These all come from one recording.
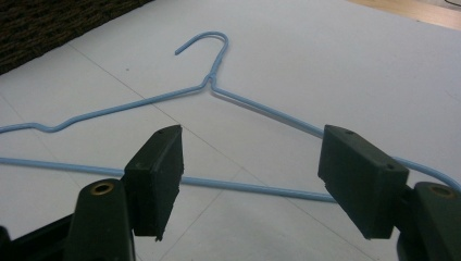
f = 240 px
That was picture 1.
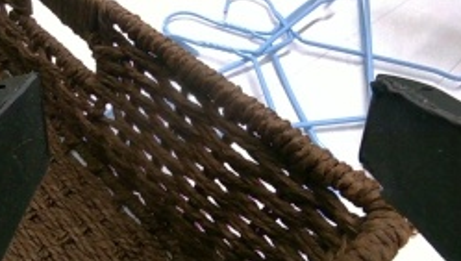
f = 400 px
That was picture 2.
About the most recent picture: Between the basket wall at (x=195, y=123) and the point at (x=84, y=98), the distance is 85 mm.
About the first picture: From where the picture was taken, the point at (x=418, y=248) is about 62 mm away.
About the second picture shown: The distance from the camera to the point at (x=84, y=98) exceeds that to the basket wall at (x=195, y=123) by 51 mm.
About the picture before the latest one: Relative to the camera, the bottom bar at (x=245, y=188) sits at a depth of 175 mm.
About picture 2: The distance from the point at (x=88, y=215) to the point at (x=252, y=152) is 121 mm.
